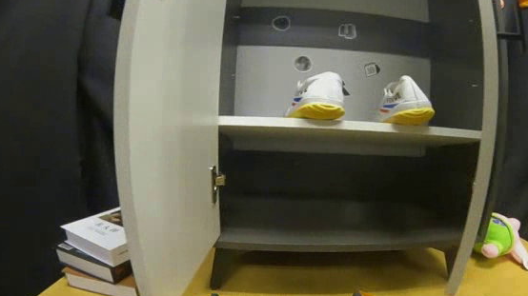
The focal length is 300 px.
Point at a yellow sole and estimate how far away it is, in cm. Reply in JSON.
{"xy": [326, 112], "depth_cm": 42.6}
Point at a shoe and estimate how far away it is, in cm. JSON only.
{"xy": [407, 109], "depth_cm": 43.2}
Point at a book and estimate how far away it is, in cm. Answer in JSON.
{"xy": [123, 290], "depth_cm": 43.6}
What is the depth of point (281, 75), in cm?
69.9
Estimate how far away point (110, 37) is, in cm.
71.8
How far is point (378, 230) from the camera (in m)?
0.536
